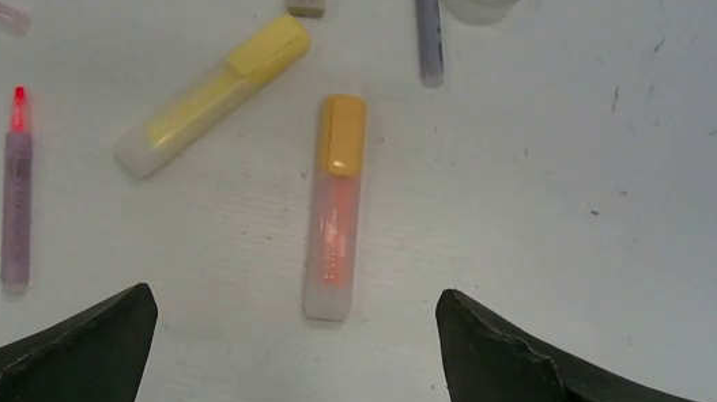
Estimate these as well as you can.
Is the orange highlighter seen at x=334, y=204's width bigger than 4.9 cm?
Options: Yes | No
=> No
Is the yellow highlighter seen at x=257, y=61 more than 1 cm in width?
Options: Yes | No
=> Yes
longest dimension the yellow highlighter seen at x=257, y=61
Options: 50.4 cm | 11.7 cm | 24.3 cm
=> 11.7 cm
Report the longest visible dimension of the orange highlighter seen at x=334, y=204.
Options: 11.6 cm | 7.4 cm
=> 11.6 cm
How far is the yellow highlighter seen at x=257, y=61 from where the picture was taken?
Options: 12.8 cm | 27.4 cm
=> 27.4 cm
